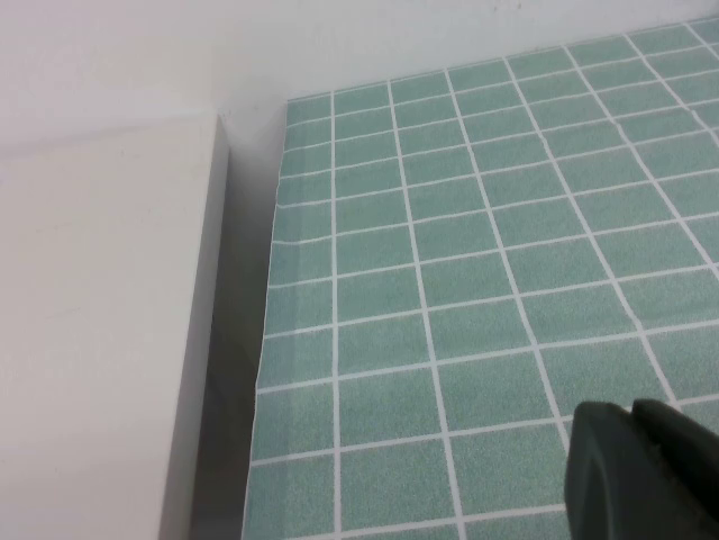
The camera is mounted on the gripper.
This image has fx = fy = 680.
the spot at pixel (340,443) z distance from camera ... 31 centimetres
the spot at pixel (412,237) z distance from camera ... 42 centimetres
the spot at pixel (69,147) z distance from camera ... 58 centimetres
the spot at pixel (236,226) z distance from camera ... 64 centimetres
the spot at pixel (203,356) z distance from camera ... 38 centimetres
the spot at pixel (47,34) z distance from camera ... 53 centimetres
